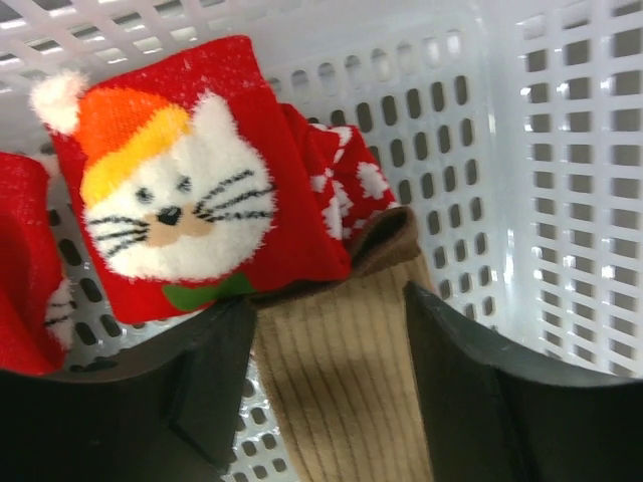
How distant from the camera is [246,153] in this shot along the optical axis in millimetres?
115

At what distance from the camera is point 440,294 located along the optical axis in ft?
0.585

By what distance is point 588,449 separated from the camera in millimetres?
46

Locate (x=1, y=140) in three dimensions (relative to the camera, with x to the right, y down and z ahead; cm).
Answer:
(-10.5, -3.3, 12.6)

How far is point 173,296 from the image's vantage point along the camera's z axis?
0.123 metres

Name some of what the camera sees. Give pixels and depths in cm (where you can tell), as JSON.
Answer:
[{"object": "white mesh basket", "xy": [573, 201]}, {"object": "tan-brown ribbed sock", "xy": [336, 382], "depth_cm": 15.2}]

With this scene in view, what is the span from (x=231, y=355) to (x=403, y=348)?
0.073 meters

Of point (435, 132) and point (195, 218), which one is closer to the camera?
point (195, 218)

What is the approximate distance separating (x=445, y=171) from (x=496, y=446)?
0.120 metres

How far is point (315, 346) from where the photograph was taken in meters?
0.145

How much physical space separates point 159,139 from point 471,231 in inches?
5.14

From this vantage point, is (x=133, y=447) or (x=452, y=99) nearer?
(x=133, y=447)

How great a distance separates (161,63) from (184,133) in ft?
0.072

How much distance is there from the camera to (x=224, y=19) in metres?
0.126

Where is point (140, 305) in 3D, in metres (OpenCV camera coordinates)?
(-0.059, 0.020, 0.123)

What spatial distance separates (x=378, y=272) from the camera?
145 mm

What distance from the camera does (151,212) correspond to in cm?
11.5

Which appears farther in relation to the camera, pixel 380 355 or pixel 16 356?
pixel 380 355
